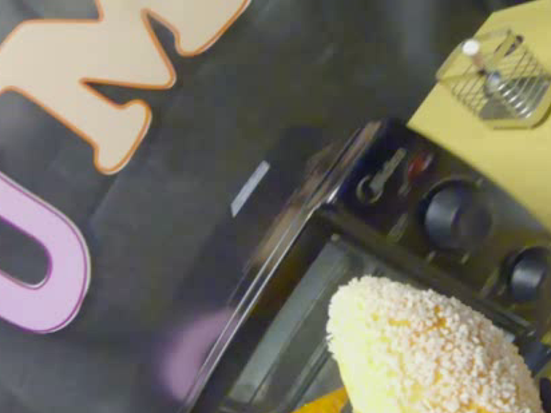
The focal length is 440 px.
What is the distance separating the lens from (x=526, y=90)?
0.367 m

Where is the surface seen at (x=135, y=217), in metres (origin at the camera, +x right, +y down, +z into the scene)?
(-0.220, 0.016, 0.655)

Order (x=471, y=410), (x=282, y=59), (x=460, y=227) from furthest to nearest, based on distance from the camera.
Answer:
(x=282, y=59) → (x=460, y=227) → (x=471, y=410)

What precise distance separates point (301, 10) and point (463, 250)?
58.2 cm

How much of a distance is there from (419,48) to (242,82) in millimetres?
305

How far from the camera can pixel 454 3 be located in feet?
2.190

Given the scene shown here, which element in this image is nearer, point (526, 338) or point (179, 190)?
point (526, 338)

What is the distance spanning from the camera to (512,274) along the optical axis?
7.69 inches

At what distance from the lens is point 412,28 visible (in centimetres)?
66.5

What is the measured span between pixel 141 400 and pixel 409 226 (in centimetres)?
73.8

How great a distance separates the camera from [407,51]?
0.674m

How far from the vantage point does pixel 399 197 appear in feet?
0.581

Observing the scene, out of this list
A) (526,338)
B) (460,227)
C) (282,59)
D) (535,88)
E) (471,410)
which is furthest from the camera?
(282,59)

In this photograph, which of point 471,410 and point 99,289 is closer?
point 471,410

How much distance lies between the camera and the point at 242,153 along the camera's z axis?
0.663 metres

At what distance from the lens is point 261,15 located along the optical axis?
0.621 m

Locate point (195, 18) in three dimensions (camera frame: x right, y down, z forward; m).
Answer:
(-0.147, -0.312, 0.601)

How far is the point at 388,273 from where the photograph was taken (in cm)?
18.6

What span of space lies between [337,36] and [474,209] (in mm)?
566

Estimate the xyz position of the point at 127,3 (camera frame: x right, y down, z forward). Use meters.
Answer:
(-0.262, -0.335, 0.574)

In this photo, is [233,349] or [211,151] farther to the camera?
[211,151]

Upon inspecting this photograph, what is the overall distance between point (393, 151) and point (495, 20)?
0.695m

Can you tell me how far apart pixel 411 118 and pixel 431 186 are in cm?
56.3
